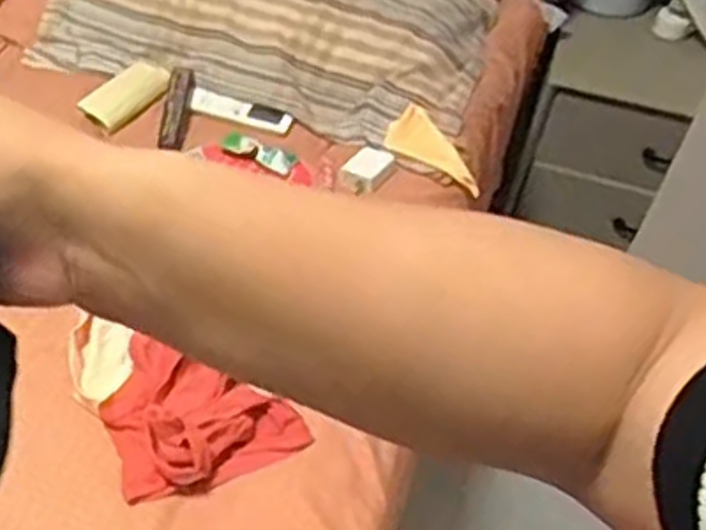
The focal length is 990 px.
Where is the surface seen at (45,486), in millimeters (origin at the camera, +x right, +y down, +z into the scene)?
(-313, 228, 983)

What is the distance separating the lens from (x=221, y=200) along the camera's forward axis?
309mm

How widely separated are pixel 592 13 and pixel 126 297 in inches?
67.65

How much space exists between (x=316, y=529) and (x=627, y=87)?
1028 millimetres

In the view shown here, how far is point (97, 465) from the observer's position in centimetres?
100.9

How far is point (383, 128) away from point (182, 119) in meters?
0.295

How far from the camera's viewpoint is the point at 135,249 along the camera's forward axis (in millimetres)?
310

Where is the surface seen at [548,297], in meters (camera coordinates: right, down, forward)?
(0.062, 0.011, 0.347)

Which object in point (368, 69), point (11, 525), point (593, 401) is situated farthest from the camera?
point (368, 69)

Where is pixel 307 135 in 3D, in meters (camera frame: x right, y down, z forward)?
(-0.068, -0.191, 1.476)

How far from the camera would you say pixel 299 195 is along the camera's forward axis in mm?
320

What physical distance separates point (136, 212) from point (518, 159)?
1583 mm

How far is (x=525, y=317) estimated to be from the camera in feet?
1.133

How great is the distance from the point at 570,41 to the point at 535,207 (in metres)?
0.307

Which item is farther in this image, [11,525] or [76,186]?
[11,525]

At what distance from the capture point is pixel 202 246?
1.022 feet

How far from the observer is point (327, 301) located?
32.8 cm

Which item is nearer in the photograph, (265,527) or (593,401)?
(593,401)

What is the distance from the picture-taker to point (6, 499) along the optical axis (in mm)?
958

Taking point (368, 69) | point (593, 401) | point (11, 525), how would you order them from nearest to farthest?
point (593, 401), point (11, 525), point (368, 69)

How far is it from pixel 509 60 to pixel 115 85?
664 millimetres

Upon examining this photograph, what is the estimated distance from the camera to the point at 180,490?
1.003m

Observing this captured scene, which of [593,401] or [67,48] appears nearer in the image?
[593,401]
